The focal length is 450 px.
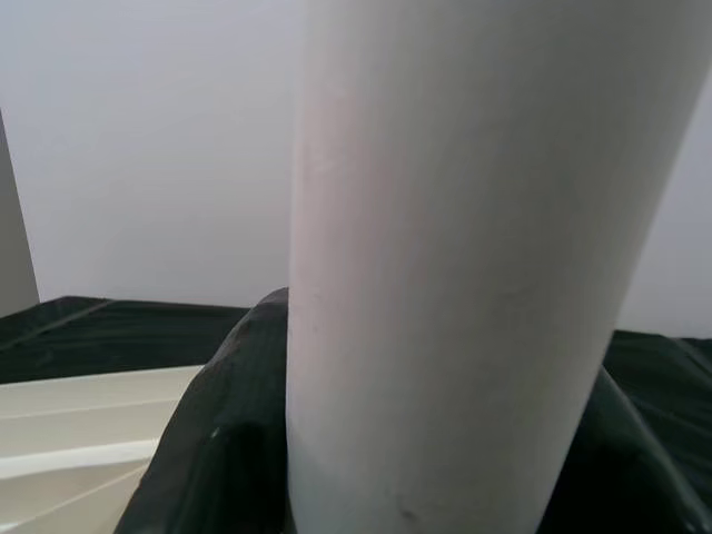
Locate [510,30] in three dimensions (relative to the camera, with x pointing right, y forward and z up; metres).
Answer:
(0.014, 0.041, 0.021)

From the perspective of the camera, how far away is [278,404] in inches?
2.30

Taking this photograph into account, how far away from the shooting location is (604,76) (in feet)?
0.143

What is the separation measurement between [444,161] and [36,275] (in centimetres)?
84.5

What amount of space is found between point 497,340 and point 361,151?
1.06 inches

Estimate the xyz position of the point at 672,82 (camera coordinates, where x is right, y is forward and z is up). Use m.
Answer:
(0.032, 0.046, 0.018)

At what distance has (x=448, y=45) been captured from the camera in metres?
0.043

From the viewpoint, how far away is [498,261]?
0.049 m

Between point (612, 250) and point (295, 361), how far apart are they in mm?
41

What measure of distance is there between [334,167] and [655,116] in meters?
0.035

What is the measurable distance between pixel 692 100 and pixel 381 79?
3.5cm

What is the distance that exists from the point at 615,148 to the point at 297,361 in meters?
0.044

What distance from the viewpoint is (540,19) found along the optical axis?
0.041 meters

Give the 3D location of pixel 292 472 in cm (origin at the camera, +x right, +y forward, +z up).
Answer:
(-0.8, 5.9, -2.8)

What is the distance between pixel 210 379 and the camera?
60 millimetres

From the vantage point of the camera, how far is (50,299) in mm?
721

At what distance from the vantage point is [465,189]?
0.047 metres

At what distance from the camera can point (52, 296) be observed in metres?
0.721
